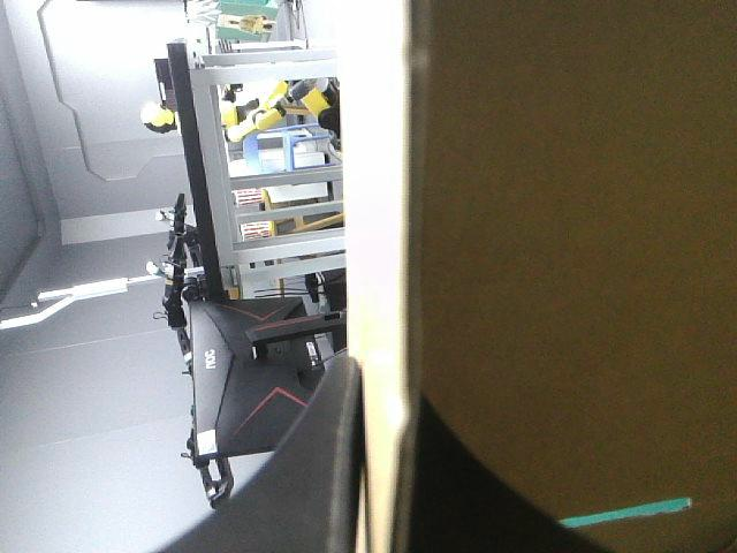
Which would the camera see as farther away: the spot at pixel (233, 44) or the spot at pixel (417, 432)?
spot at pixel (233, 44)

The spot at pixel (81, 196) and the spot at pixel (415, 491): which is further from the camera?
spot at pixel (81, 196)

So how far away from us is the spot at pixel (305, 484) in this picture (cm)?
7.2

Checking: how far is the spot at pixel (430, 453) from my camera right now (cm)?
8.0

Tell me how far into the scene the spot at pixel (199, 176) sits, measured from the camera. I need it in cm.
151.9

